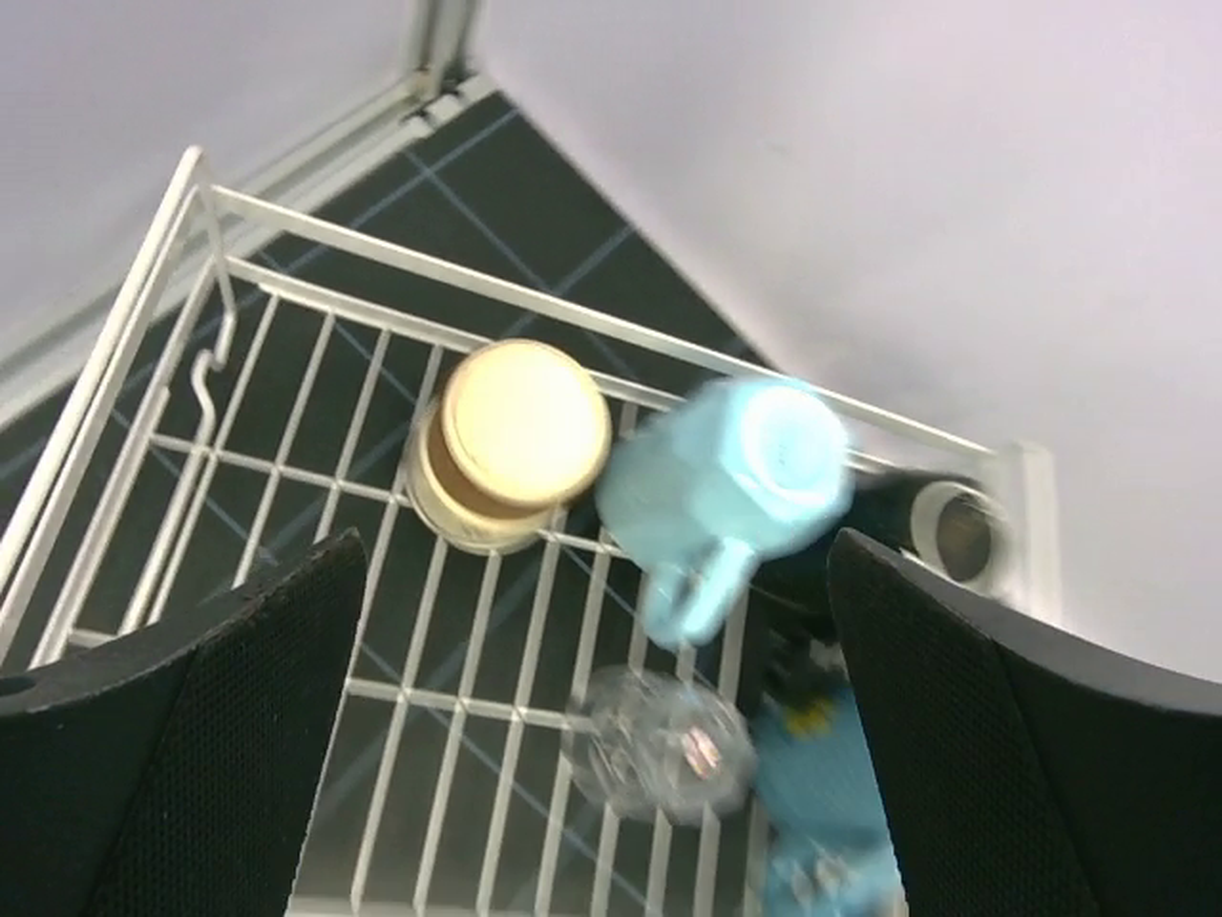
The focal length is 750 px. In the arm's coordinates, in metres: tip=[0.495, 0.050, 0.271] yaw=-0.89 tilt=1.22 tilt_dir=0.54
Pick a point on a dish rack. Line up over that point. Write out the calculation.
Dish rack: pixel (520, 711)
Going straight down, the gripper lands at: (417, 648)
Gap right in the picture ~ 0.053 m
Gap up in the picture ~ -0.030 m
Picture right, in the arm's axes = (cos(yaw), sin(yaw)) = (cos(-0.89), sin(-0.89)) = (0.629, -0.777)
Picture up, in the arm's axes = (-sin(yaw), cos(yaw)) = (0.777, 0.629)
Move = gap right * picture right + gap up * picture up = 0.053 * (0.629, -0.777) + (-0.030) * (0.777, 0.629) = (0.010, -0.060) m
Goal = tip + move = (0.495, 0.050) + (0.010, -0.060) = (0.505, -0.010) m
Distance to move = sqrt(0.010**2 + (-0.060)**2) = 0.061 m
Lined up before the move (within 0.02 m)? 0.061 >= 0.02, so no
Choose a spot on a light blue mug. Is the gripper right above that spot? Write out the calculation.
Light blue mug: pixel (728, 482)
Going straight down, the gripper lands at: (417, 648)
Gap right in the picture ~ 0.094 m
Gap up in the picture ~ 0.054 m
Picture right, in the arm's axes = (cos(yaw), sin(yaw)) = (cos(-0.89), sin(-0.89)) = (0.629, -0.777)
Picture up, in the arm's axes = (-sin(yaw), cos(yaw)) = (0.777, 0.629)
Move = gap right * picture right + gap up * picture up = 0.094 * (0.629, -0.777) + 0.054 * (0.777, 0.629) = (0.101, -0.039) m
Goal = tip + move = (0.495, 0.050) + (0.101, -0.039) = (0.596, 0.011) m
Distance to move = sqrt(0.101**2 + (-0.039)**2) = 0.108 m
Lined up (within 0.02 m)? 0.108 >= 0.02, so no
